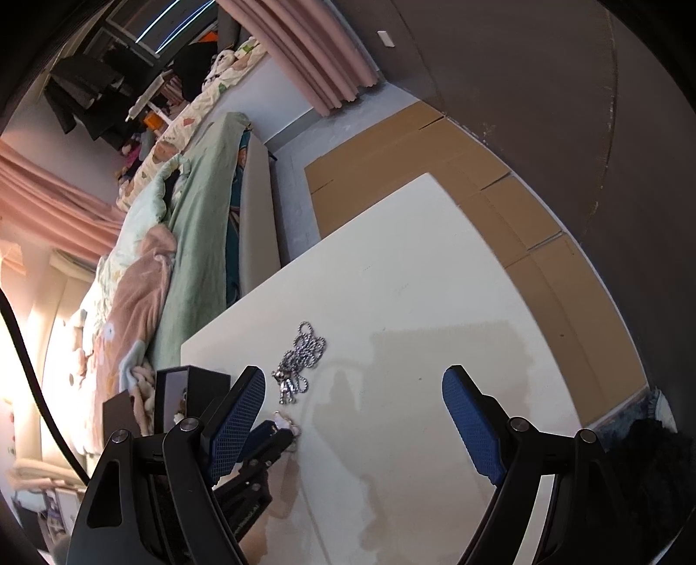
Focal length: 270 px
<question>How far does point 457,100 lie from the point of view of this shot (millimeters)?</question>
<answer>661</answer>
<question>Does point 379,324 sit beyond the 100 mm mark from the camera?</question>
<answer>Yes</answer>
<question>Which is closest to the camera between point 371,128 and point 436,135?</question>
<answer>point 436,135</answer>
<question>How far does point 564,254 lie from the point of view of this shot (millimeters)?</question>
<answer>501</answer>
<question>Depth check: which is nearer the camera, point 500,414 or point 325,524?</question>
<answer>point 500,414</answer>
<question>I want to know how far point 564,254 is from point 500,414. Use millimeters.</question>
<answer>654</answer>
